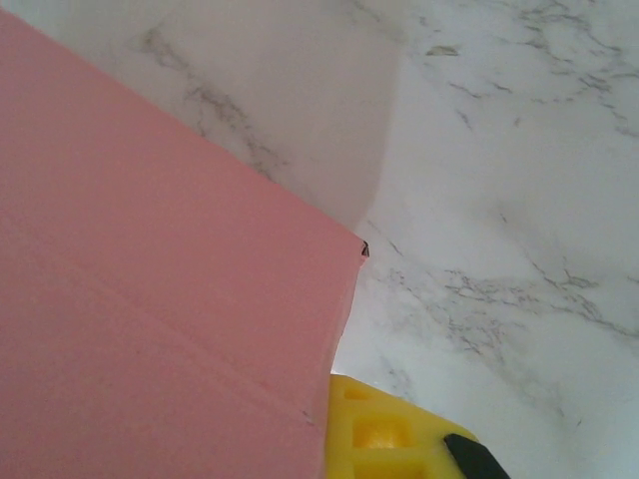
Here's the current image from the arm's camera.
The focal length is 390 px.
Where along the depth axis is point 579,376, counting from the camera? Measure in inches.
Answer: 7.8 in
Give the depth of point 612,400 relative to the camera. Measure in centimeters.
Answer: 19.9 cm
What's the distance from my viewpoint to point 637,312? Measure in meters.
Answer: 0.191 m
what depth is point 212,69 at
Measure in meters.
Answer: 0.199 m
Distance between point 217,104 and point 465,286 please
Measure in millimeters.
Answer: 158 mm
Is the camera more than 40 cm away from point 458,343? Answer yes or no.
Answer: No
